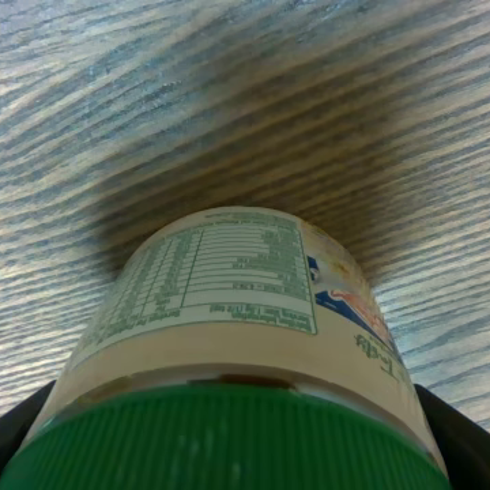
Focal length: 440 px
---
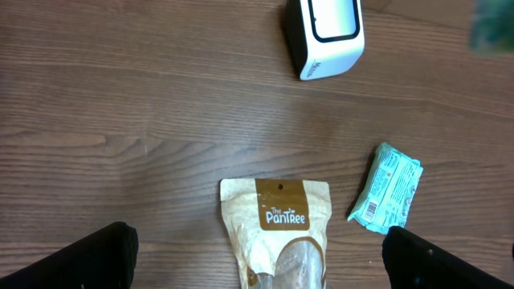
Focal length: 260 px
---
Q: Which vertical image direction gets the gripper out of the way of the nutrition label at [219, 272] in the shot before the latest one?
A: down
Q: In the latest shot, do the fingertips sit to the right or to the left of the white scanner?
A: left
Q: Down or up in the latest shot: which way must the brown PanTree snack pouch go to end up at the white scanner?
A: up
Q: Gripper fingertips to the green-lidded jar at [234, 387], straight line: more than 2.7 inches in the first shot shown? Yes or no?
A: no
